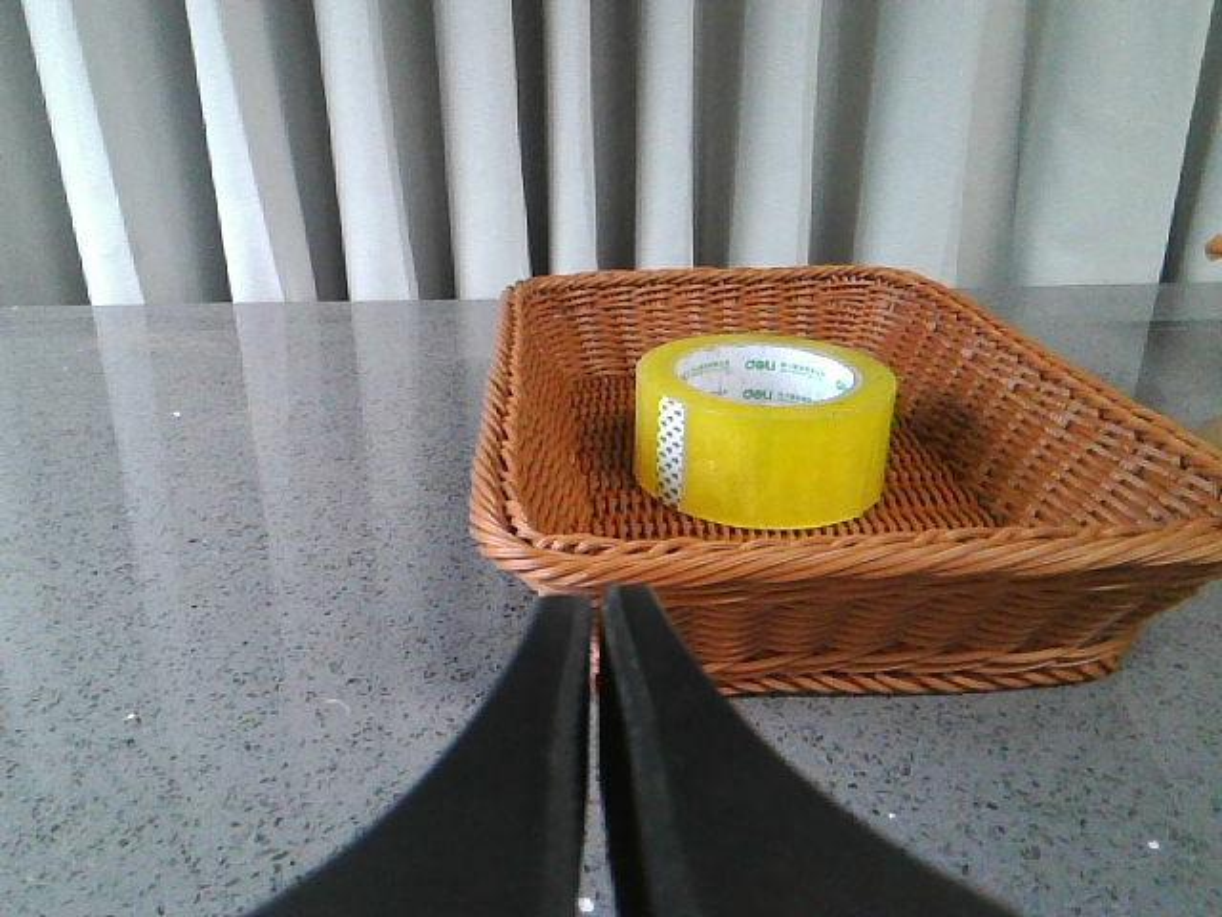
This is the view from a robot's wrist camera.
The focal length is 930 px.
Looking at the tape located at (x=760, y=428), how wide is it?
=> That'd be about 105 mm.
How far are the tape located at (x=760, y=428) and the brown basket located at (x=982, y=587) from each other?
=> About 115 mm, straight-line.
